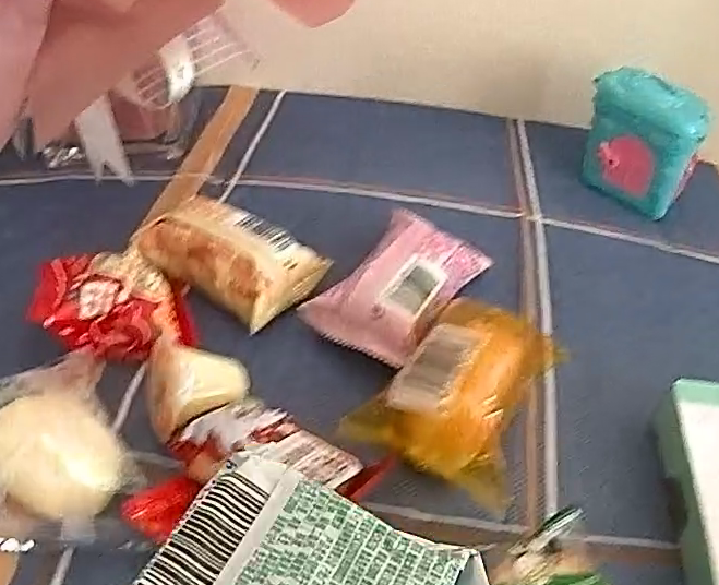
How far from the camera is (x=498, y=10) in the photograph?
20.13 inches

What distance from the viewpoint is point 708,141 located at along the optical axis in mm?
544

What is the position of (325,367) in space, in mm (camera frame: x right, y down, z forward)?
(-17, 37, 328)

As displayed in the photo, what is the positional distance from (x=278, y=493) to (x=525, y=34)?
1.653 ft

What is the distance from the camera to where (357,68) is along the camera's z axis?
0.556 m

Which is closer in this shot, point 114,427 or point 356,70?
point 114,427

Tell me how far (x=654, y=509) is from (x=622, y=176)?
0.868 ft

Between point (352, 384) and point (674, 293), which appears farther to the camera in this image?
point (674, 293)

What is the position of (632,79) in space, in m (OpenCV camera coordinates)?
(0.202, -0.164, 0.449)

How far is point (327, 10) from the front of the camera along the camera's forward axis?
38.5 cm

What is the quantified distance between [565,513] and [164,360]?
18.9 centimetres

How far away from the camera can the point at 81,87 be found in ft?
1.114

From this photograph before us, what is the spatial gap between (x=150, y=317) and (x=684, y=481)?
0.850 ft

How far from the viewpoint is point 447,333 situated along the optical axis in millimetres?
293

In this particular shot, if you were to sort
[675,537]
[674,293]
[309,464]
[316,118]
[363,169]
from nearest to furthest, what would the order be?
[309,464], [675,537], [674,293], [363,169], [316,118]

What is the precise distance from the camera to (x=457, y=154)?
19.41 inches

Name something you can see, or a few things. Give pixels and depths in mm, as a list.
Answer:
- orange packet (466, 392): 264 mm

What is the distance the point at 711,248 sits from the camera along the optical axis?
1.452ft
